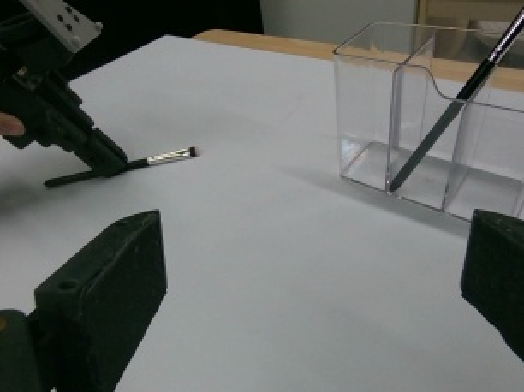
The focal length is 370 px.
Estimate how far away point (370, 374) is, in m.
0.186
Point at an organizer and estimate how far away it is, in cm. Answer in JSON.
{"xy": [381, 105], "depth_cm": 23.4}
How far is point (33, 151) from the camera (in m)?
0.405
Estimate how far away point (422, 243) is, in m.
0.240
